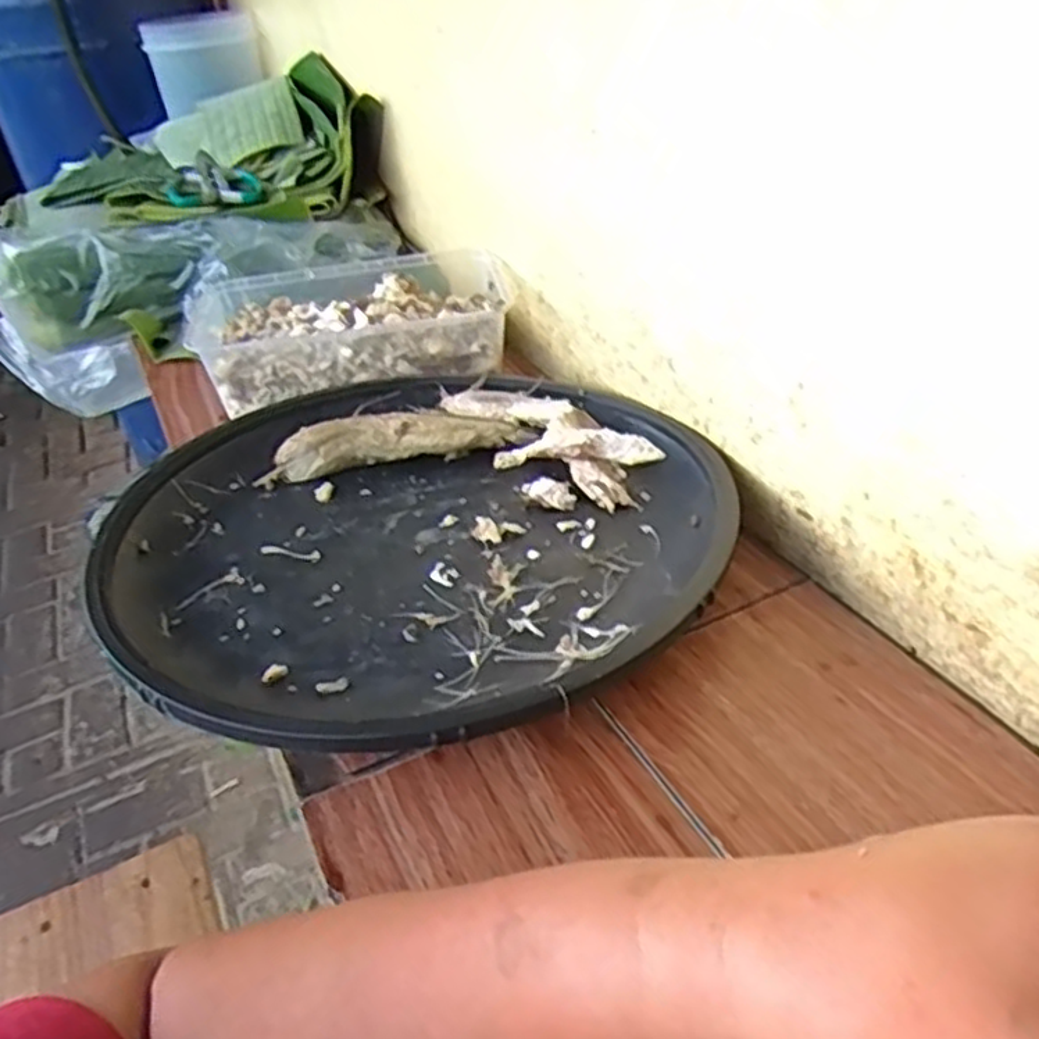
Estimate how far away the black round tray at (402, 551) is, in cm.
55.6
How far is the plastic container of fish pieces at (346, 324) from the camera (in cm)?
77.7
